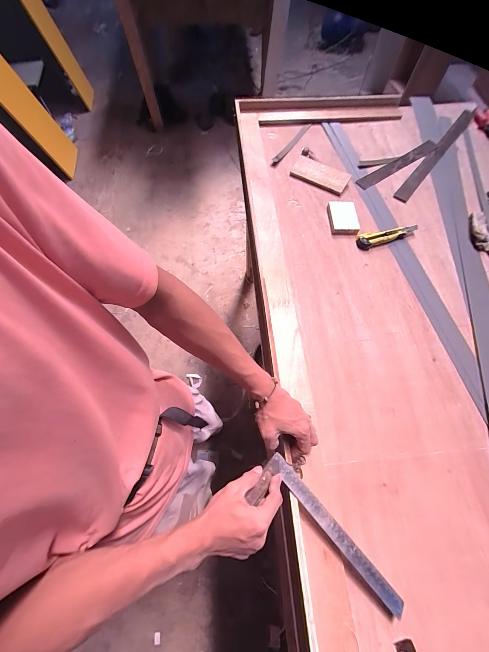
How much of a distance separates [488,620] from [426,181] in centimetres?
109.6

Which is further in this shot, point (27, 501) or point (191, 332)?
point (191, 332)

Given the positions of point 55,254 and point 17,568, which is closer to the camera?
point 55,254

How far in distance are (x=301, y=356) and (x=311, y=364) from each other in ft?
0.091

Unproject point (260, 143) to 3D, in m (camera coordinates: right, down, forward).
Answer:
(0.054, -0.624, 0.807)

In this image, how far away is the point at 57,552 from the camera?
28.9 cm

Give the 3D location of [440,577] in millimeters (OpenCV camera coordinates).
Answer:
(341, 437, 411)

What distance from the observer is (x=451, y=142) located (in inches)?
35.88

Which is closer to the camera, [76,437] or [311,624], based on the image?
[76,437]

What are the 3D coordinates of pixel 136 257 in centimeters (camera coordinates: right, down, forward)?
(-12.6, -8.0, 27.8)

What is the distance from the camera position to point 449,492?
1.500 feet

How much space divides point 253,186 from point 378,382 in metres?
0.675

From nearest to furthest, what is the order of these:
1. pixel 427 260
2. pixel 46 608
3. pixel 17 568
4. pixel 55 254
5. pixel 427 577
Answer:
pixel 55 254 → pixel 17 568 → pixel 46 608 → pixel 427 577 → pixel 427 260

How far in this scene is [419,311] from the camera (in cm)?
61.4

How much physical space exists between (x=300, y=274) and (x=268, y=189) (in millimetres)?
326

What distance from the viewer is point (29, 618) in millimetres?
243

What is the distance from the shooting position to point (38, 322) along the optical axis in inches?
7.43

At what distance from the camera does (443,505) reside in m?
0.449

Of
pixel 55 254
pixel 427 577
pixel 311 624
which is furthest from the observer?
pixel 427 577

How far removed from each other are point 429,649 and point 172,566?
44.6cm

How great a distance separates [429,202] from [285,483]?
93.1cm

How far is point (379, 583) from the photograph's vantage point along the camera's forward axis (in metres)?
0.384

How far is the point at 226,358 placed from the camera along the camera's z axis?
1.213 feet
